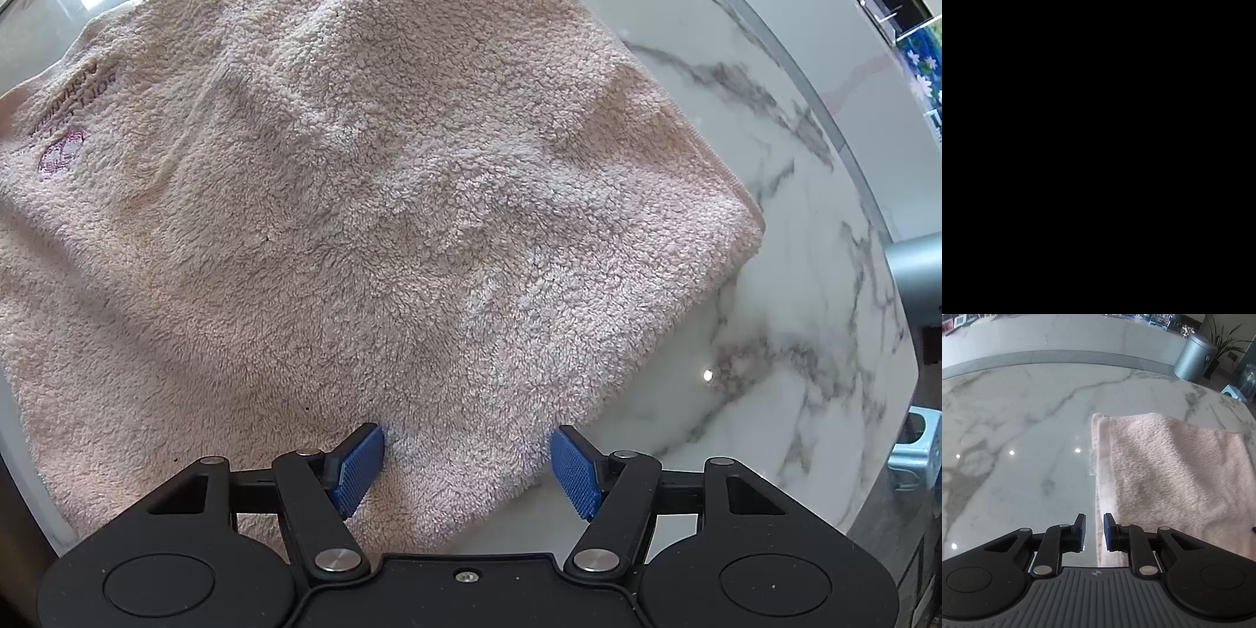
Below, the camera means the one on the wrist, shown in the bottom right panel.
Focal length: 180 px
z offset point [1075, 392] from the white marble table @ [1007, 434]:
60 mm
lens-to-blue stool @ [1233, 392] distance:
1100 mm
distance camera to point [1058, 343]:
1029 mm
foreground pick, point [1166, 610] vs the grey metal bin @ [1193, 357]:
point [1166, 610]
camera proximity the pink towel @ [1176, 471] vs the long marble counter @ [1043, 335]:
the pink towel
closest to lens, point [1120, 397] or point [1117, 461]:
point [1117, 461]
sensor-to-point [1155, 403] distance:
310 mm
